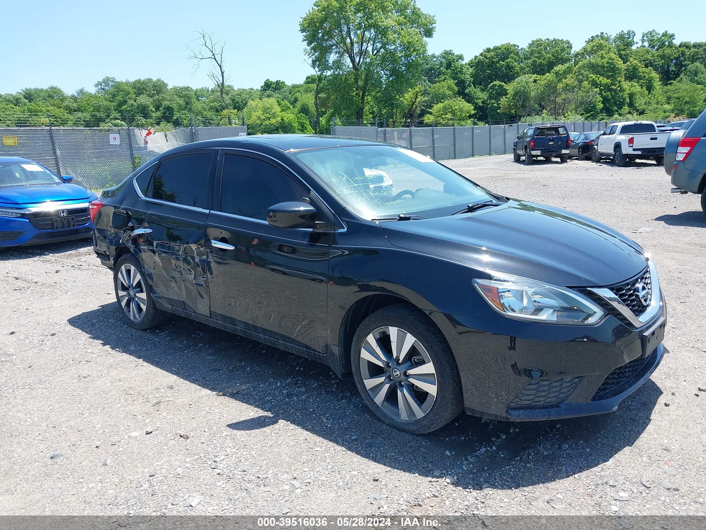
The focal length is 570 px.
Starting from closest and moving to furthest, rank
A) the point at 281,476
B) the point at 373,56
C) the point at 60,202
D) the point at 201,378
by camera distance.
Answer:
the point at 281,476, the point at 201,378, the point at 60,202, the point at 373,56

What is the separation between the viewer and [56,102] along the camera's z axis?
215 feet

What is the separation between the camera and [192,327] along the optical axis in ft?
18.5

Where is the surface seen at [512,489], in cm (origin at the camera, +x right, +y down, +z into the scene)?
(81, 114, 290)

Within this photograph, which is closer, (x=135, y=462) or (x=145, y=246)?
(x=135, y=462)

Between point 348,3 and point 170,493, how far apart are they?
57.3 metres

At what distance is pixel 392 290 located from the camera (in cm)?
332

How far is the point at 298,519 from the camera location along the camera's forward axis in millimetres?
2766

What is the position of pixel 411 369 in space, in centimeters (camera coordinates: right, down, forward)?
(34, 61, 332)

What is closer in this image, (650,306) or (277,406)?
(650,306)

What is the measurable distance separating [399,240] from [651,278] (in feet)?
5.30

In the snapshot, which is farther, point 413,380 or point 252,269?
point 252,269

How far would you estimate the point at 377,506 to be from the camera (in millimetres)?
2834

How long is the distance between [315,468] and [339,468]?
132 mm

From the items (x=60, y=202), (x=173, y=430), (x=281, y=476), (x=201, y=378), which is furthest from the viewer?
(x=60, y=202)

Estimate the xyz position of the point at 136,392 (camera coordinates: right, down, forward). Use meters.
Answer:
(-1.63, 0.96, 4.29)

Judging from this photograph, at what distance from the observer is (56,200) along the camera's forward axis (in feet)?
31.9

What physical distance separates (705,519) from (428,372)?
1.45 m

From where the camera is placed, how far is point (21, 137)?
16.7 meters

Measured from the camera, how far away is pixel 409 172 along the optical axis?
14.6ft

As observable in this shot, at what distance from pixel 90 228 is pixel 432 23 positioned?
191 ft

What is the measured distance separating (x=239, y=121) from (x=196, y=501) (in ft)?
84.2

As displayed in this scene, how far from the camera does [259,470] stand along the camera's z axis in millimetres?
3195
